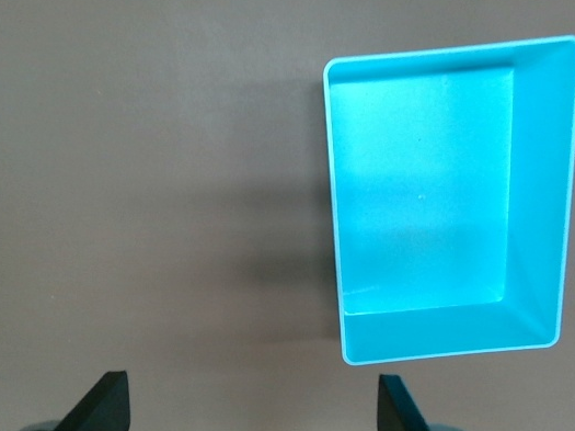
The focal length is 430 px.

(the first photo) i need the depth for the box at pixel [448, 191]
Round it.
52 cm

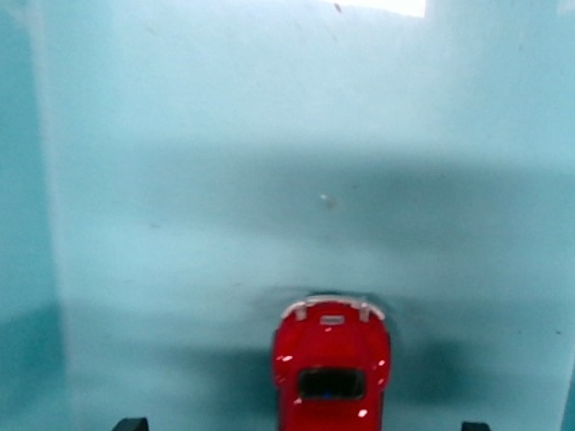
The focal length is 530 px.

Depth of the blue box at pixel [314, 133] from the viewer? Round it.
20 cm

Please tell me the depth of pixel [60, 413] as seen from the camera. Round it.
23 cm

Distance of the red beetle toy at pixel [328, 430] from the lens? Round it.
19 cm

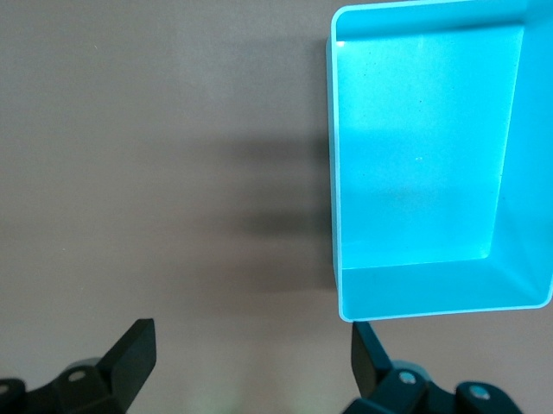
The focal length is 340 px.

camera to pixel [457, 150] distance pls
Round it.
41 cm

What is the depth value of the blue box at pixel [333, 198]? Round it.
36 cm

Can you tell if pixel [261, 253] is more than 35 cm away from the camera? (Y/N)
Y

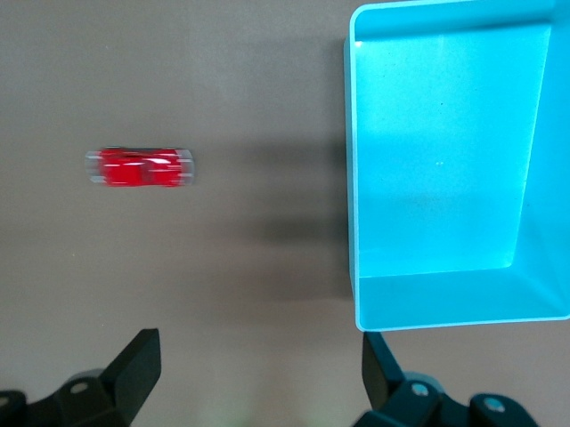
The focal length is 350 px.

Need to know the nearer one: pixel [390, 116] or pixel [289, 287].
pixel [390, 116]

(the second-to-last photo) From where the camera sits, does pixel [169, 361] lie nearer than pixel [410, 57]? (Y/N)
N

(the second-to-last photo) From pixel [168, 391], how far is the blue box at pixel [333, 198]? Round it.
44 cm

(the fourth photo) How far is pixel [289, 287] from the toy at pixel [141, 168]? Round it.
25 cm

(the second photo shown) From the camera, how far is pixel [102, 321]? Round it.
23 cm

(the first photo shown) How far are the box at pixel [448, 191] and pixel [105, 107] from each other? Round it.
42 cm

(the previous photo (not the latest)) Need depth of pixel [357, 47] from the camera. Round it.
37 cm

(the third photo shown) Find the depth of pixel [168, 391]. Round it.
55 cm

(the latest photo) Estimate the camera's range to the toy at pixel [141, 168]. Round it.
41 cm

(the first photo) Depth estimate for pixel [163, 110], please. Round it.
50 cm

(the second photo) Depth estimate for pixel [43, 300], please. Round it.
21 cm

